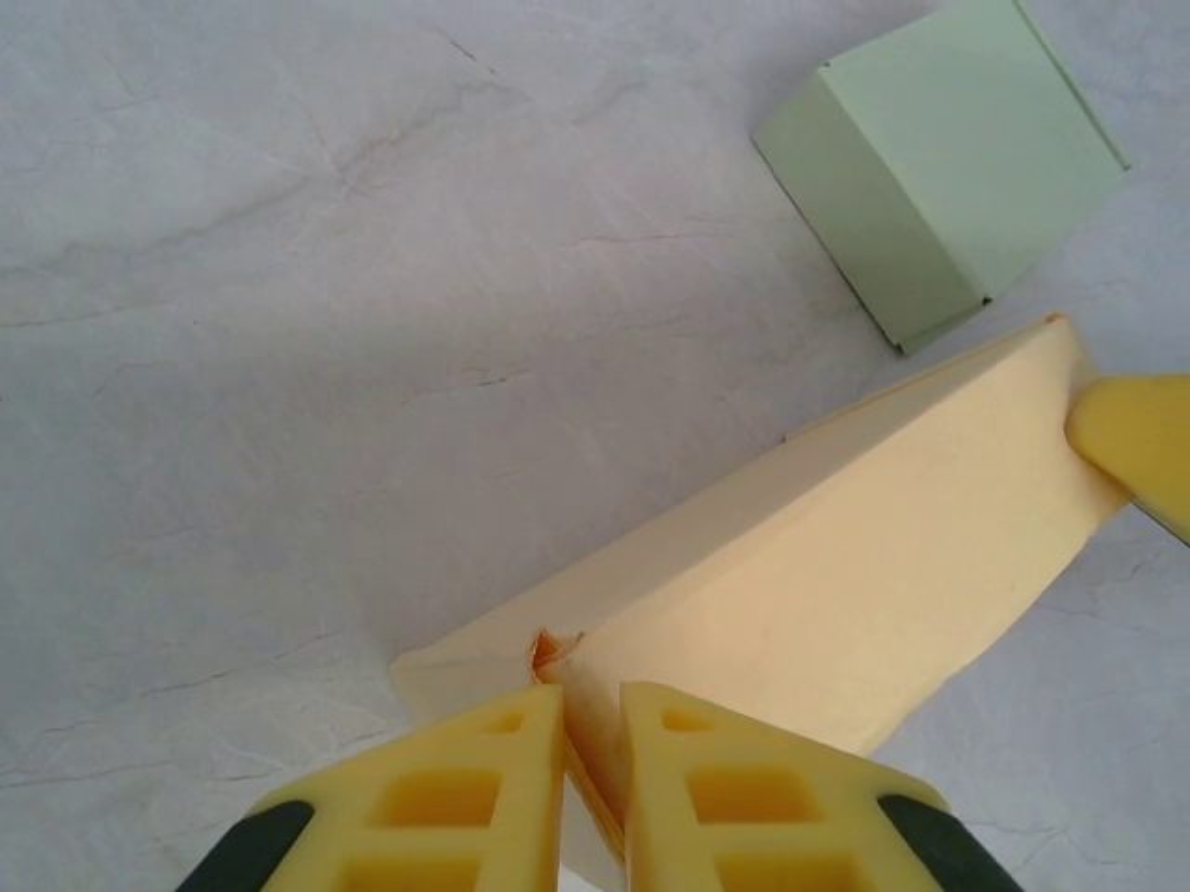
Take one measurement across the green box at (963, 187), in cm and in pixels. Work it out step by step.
Real span: about 10.3 cm
Edge pixels: (866, 44), (1023, 274)
Apparent span = sqrt((1023 - 866)^2 + (274 - 44)^2) = 278 px
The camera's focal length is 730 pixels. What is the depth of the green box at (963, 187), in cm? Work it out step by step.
Depth = focal length * real span / apparent span = 730 * 10.3 / 278 = 27.0 cm
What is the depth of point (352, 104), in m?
0.216
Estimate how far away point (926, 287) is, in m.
0.263
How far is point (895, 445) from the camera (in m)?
0.129
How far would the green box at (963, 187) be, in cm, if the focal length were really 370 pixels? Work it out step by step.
Depth = focal length * real span / apparent span = 370 * 10.3 / 278 = 13.7 cm
